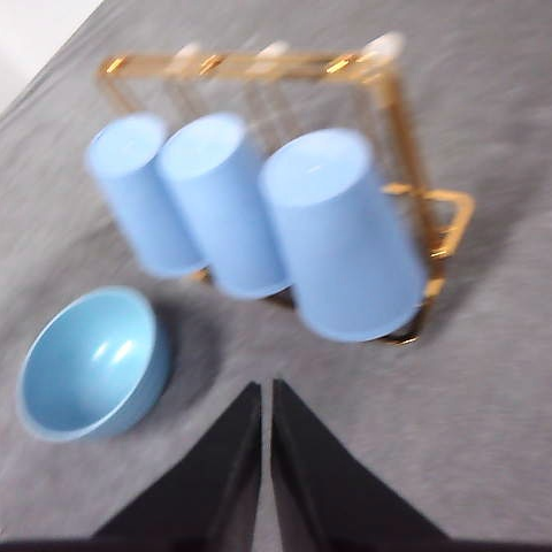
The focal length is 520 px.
Q1. What's the distance to the bowl from the camera position?
A1. 42.8 cm.

Q2. Depth estimate for the cup at x=353, y=263, please.
A2. 27.5 cm.

Q3. gripper aperture needed for the cup at x=353, y=263?
A3. 6.6 cm.

Q4. For my lab report, what is the width of the bowl?
A4. 11.8 cm.

Q5. real length of the cup at x=353, y=263?
A5. 12.4 cm.

